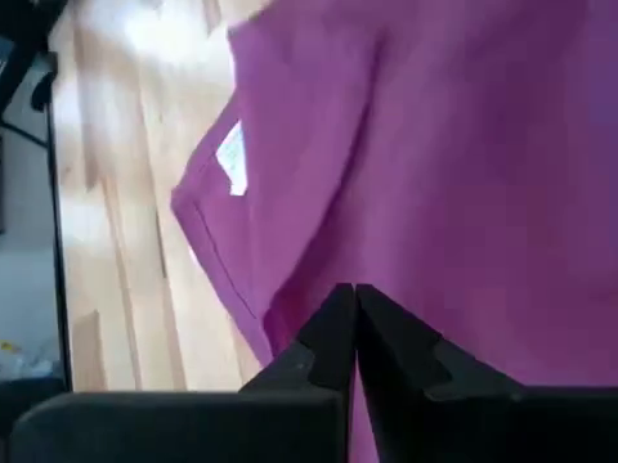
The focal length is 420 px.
Estimate how far from the lens the spot at pixel (147, 277) is. (Unit: millimeters) Roughly is fine. Return JSON.
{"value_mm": 255}
What's the distance from my viewpoint to the spot at pixel (137, 226)? (Unit: millimeters) Roughly is fine. Return JSON.
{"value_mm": 269}
Give me the depth of the spot at pixel (16, 206). (Unit: millimeters) Roughly is fine. Return JSON.
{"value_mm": 2769}
Is the distance from the camera to the spot at pixel (352, 28) smaller than the distance from the camera to the spot at pixel (325, 319)? Return JSON.
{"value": false}
How far back from the lens is the spot at pixel (492, 53)? (Unit: millimeters) Roughly is fine. Return JSON.
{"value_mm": 131}
Could you estimate how far the spot at pixel (510, 63) is from the camera? (Unit: millimeters) Roughly is fine. Return JSON.
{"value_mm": 127}
Could you work out the distance between the spot at pixel (137, 226) and the spot at pixel (147, 277)? (Unit: millimeters) Roughly is fine. Return JSON.
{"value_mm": 36}
